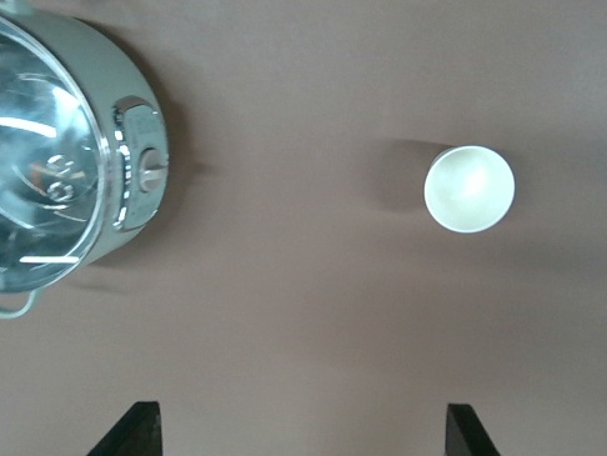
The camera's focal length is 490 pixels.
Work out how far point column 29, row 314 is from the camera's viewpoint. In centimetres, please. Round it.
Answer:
Its depth is about 62 centimetres.
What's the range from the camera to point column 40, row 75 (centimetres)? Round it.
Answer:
Looks like 47 centimetres.
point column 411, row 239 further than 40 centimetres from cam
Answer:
Yes.
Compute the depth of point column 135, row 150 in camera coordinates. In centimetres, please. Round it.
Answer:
43 centimetres from the camera.
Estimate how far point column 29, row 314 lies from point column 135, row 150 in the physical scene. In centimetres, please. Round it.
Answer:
I'd say 32 centimetres.
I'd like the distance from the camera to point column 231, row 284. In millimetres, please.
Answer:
Somewhere near 568 millimetres.
